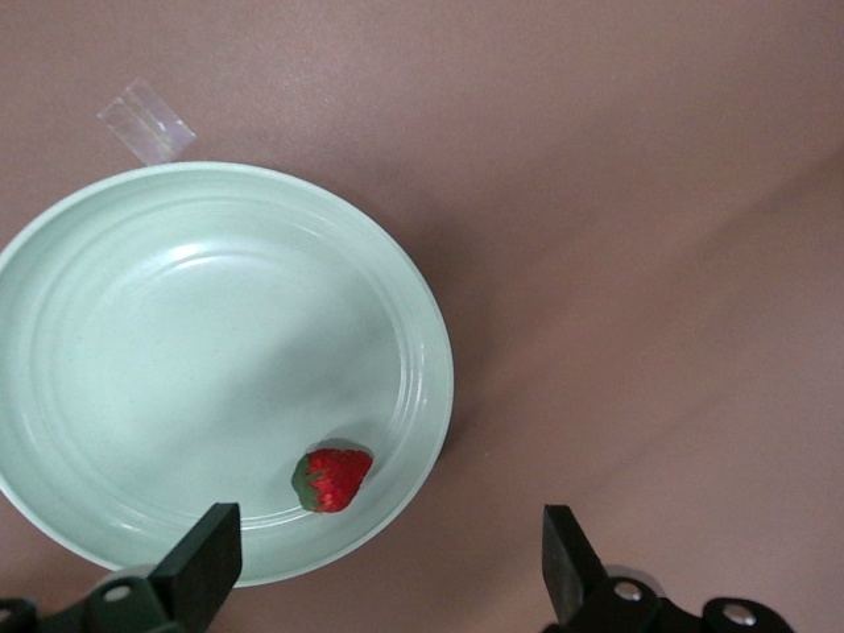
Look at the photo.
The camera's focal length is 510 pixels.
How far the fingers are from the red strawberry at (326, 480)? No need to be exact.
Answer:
9 cm.
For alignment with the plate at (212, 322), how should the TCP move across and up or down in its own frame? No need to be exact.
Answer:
Left by 9 cm and up by 6 cm.
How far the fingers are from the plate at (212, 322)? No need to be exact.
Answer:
12 cm.
